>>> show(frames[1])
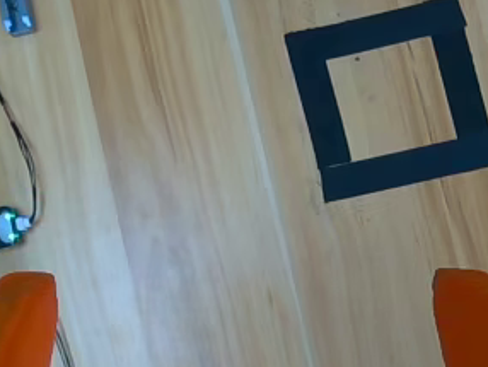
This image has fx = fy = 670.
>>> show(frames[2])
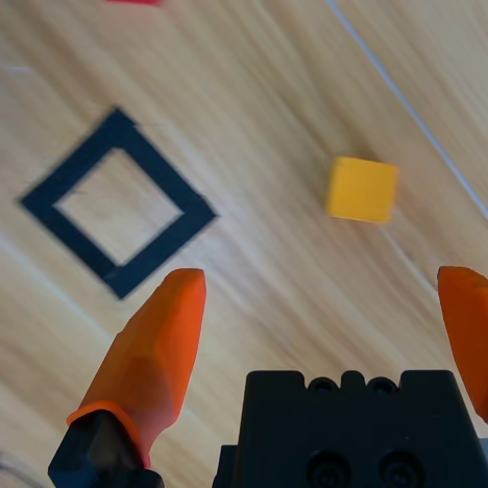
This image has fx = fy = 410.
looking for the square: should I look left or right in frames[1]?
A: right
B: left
A
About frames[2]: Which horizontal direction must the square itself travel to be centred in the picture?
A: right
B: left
A
